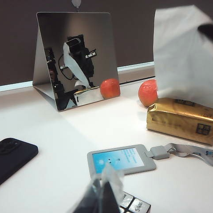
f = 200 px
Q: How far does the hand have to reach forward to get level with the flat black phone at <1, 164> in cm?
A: Roughly 16.9 centimetres.
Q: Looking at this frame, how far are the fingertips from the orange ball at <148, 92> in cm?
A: Roughly 42.7 centimetres.
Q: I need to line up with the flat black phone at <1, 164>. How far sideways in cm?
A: Left by 18.1 centimetres.
